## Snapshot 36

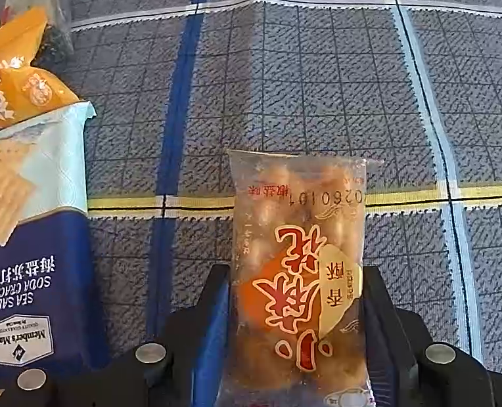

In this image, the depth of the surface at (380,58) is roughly 16.3 cm.
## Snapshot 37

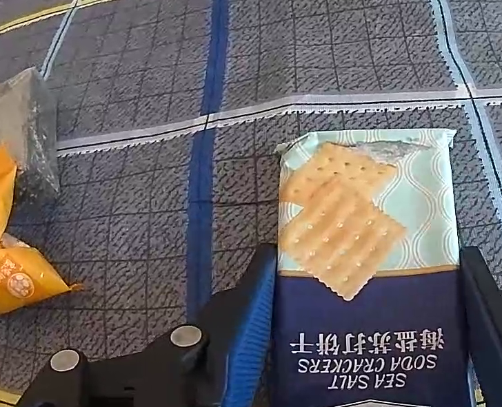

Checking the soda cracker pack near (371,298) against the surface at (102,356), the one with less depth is the soda cracker pack near (371,298).
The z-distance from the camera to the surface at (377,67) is 16.0 cm.
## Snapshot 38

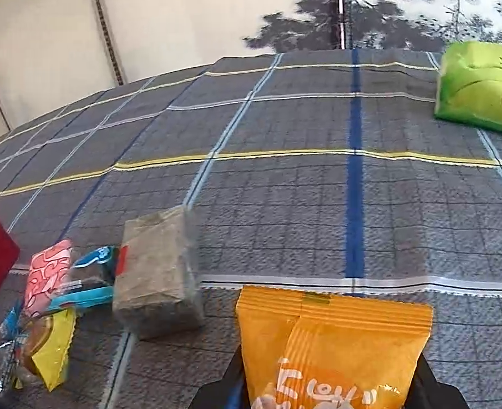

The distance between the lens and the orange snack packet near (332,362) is 8.2 cm.
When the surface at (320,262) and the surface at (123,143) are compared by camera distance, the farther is the surface at (123,143).
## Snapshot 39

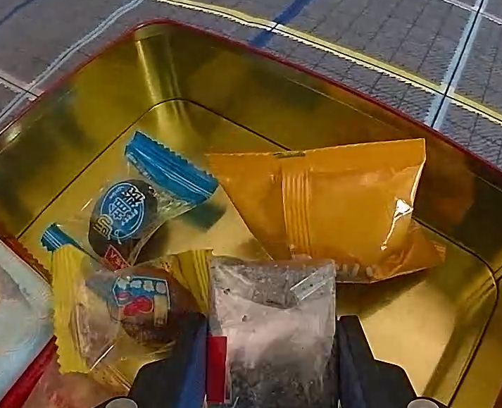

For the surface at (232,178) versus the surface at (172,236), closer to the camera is the surface at (232,178).
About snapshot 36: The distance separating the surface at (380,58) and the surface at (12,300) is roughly 17.7 cm.
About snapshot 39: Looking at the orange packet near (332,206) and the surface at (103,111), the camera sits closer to the orange packet near (332,206).
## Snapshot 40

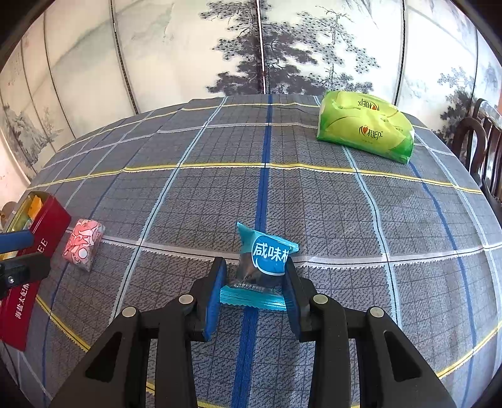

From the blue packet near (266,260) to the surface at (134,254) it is 11.8 cm.
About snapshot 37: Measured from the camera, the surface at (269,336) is 10.5 cm away.
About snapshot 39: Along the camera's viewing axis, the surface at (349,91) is 13.6 cm out.
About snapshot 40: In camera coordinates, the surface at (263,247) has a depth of 10.7 cm.
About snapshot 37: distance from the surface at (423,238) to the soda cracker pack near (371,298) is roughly 2.2 cm
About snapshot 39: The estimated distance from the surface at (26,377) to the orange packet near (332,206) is 11.2 cm.
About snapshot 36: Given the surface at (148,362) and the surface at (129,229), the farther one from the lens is the surface at (129,229).
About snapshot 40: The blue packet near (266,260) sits 10.3 cm from the camera.
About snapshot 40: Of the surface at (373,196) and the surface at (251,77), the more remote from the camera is the surface at (251,77).
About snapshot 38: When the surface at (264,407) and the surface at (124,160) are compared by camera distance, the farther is the surface at (124,160).
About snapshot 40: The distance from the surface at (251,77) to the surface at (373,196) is 50.6 cm.
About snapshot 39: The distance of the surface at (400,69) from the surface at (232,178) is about 13.2 cm.
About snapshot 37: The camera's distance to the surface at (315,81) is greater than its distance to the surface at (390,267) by 5.8 cm.
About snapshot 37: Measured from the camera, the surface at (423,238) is 10.7 cm away.
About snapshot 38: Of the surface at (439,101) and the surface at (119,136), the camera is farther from the surface at (119,136).
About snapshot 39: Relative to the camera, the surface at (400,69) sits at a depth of 21.7 cm.
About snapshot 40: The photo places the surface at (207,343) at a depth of 9.7 cm.
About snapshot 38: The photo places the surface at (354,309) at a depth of 9.1 cm.
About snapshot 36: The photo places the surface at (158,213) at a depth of 14.5 cm.
